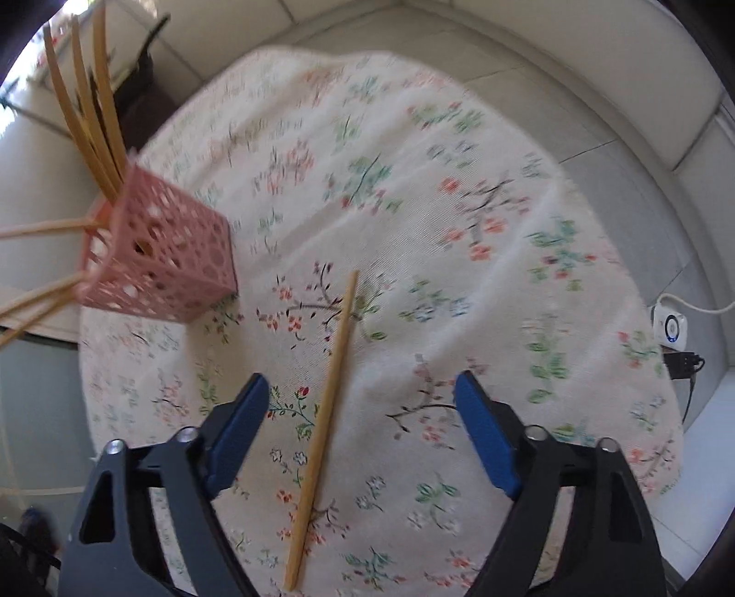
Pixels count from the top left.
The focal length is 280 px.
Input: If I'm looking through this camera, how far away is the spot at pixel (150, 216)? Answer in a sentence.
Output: The distance between the lens and the spot at pixel (150, 216) is 12.0 centimeters.
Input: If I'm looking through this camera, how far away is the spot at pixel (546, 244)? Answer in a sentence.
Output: The distance between the lens and the spot at pixel (546, 244) is 13.4 centimeters.
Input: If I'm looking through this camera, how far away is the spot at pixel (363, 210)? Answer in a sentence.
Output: The distance between the lens and the spot at pixel (363, 210) is 17.6 centimeters.
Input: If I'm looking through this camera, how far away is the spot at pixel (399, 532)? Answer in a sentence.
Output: The distance between the lens and the spot at pixel (399, 532) is 12.8 centimeters.
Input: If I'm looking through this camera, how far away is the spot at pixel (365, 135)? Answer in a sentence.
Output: The distance between the lens and the spot at pixel (365, 135) is 18.9 centimeters.
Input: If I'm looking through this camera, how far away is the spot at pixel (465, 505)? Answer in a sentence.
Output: The distance between the lens and the spot at pixel (465, 505) is 12.1 centimeters.
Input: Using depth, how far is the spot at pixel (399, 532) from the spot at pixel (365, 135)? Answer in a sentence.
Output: As the crow flies, the spot at pixel (399, 532) to the spot at pixel (365, 135) is 27.3 centimeters.
